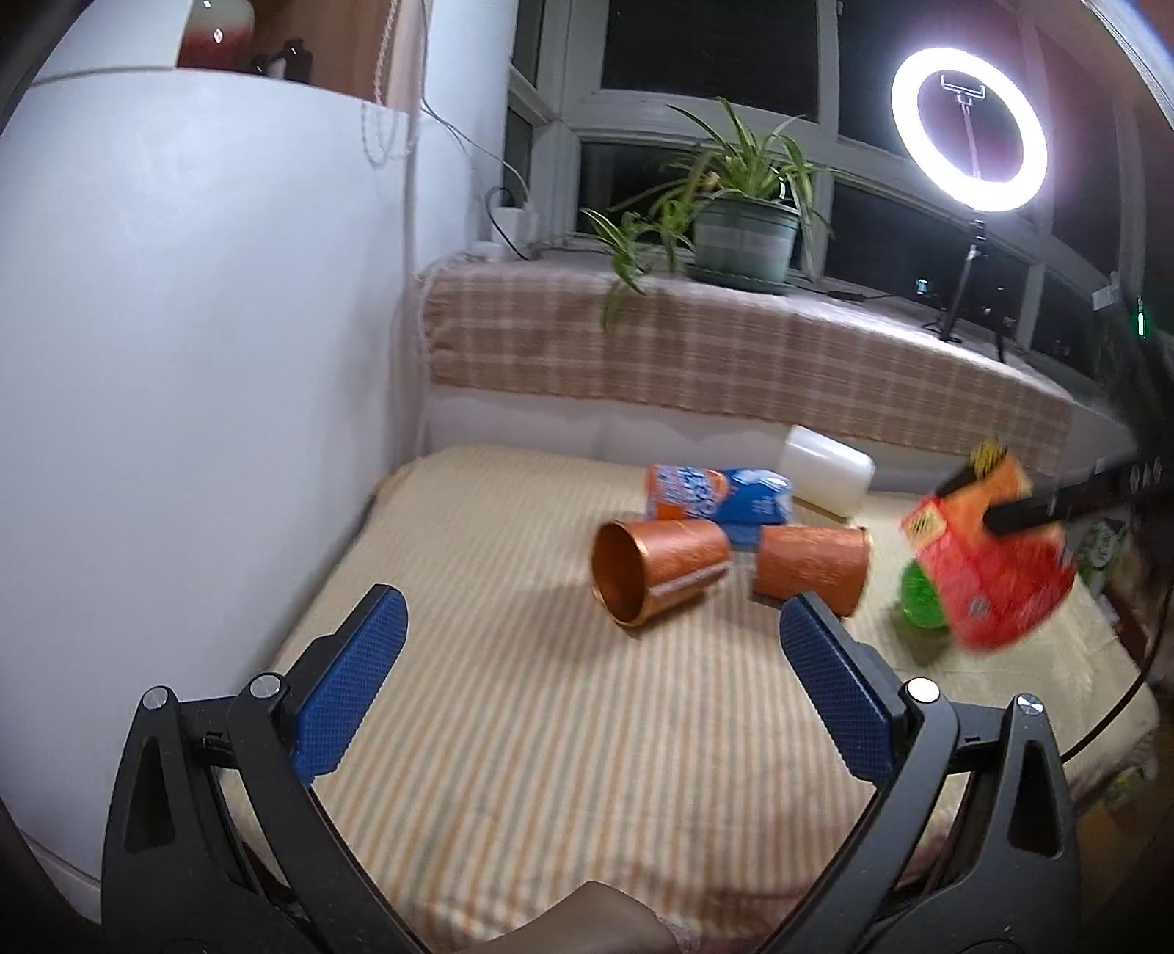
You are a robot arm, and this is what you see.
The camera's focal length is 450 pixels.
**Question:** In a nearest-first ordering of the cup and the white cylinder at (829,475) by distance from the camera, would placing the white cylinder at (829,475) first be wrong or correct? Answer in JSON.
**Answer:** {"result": "wrong"}

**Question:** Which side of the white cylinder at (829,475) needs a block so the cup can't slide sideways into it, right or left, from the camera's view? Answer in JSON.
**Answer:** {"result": "left"}

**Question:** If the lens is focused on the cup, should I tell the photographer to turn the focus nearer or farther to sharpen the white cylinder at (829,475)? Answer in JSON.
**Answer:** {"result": "farther"}

